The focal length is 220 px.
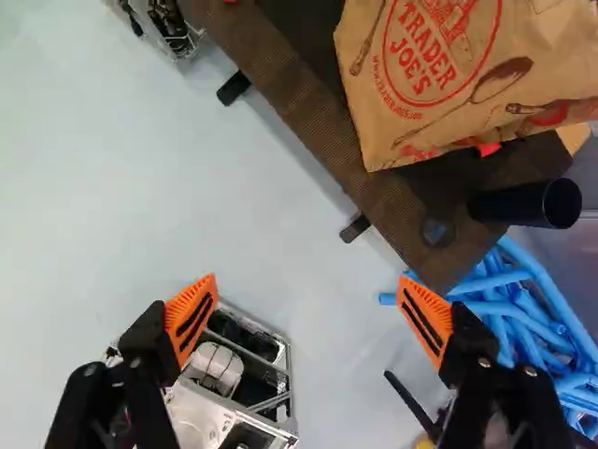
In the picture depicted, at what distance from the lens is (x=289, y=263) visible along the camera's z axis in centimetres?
111.5

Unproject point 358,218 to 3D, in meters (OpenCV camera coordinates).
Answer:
(0.254, -0.076, 1.124)

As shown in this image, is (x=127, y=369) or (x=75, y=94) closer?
(x=127, y=369)

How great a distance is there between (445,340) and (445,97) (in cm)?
35.3

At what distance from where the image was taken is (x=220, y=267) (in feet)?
3.527

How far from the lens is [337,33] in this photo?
42.2cm

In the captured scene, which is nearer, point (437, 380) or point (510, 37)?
point (510, 37)

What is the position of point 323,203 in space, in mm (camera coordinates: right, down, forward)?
(79, -150, 1111)

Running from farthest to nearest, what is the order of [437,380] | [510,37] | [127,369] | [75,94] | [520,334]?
[437,380]
[520,334]
[75,94]
[510,37]
[127,369]

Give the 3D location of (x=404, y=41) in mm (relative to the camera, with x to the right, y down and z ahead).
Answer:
(153, -304, 348)

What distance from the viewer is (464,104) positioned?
0.295 meters

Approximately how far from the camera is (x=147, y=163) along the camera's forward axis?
3.297 ft

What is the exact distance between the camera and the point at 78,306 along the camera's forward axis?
1000mm

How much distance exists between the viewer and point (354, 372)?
1.198m

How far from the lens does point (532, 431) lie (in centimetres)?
7.9

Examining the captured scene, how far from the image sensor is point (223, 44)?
440 millimetres

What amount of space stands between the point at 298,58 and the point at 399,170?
317mm

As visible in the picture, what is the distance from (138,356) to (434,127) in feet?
1.348

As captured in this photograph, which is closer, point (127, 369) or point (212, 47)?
point (127, 369)

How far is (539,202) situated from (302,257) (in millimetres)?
881

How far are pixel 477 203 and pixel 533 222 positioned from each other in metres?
0.119

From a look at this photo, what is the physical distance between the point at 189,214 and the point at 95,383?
3.492 ft

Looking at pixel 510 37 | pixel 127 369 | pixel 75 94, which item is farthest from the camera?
pixel 75 94
